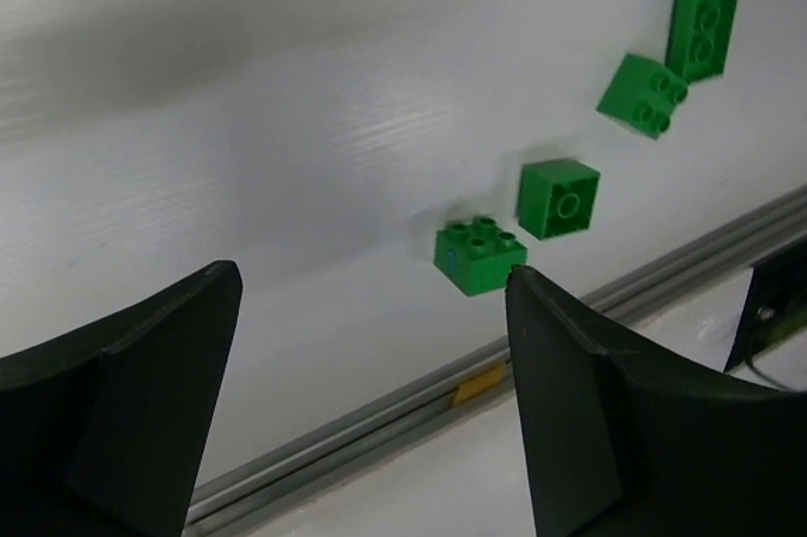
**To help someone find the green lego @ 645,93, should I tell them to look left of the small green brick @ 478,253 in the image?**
no

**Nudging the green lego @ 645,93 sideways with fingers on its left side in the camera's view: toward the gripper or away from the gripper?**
away from the gripper

